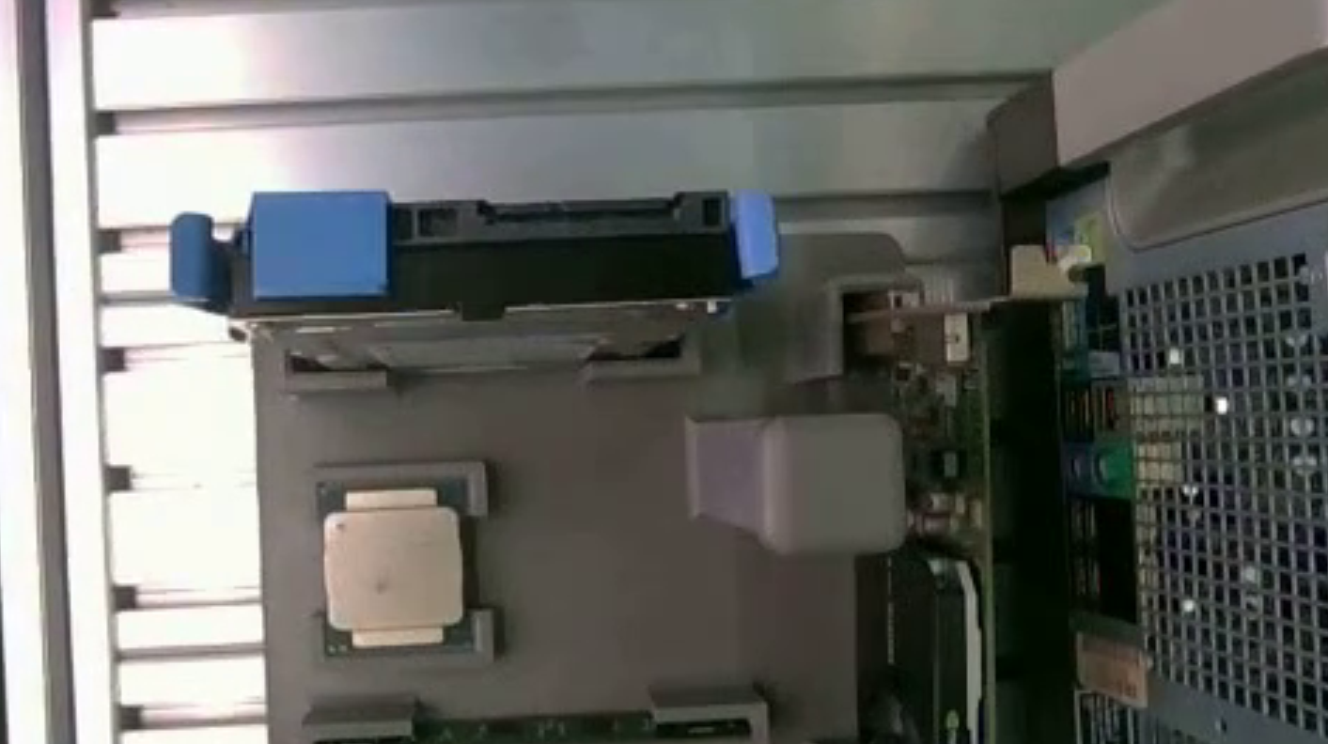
How far is the black fan module from me, looking through this camera (mm)? 220 mm
the upright expansion card or the square silver processor chip nearer to camera the upright expansion card
Let's figure out how wide the square silver processor chip is. Answer in mm. 44 mm
